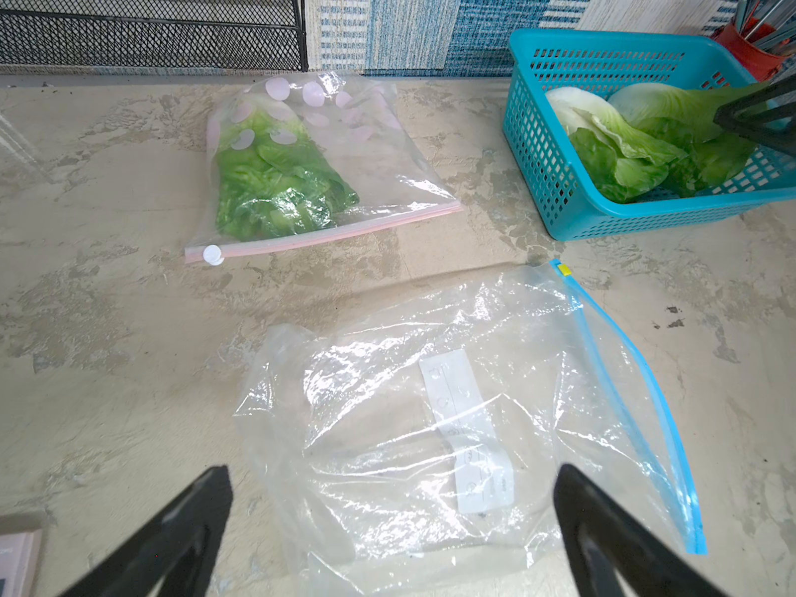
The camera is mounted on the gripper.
To grasp the white label, the jaws have to slide right.
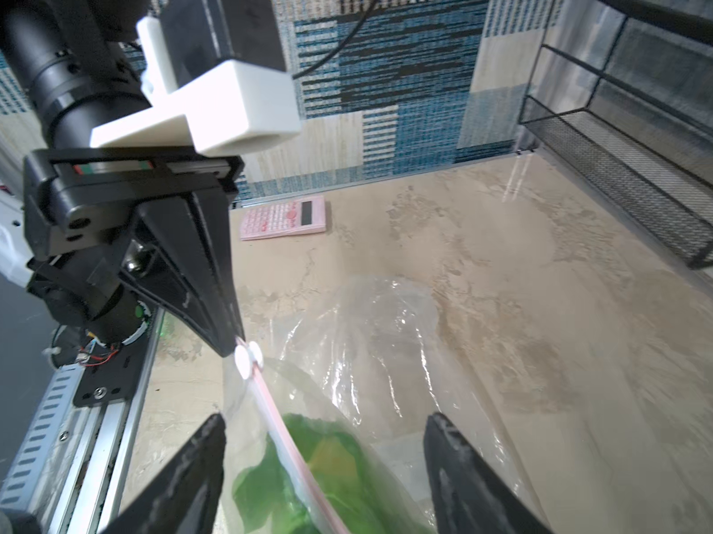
To grasp the white slider, the jaws have to slide left.
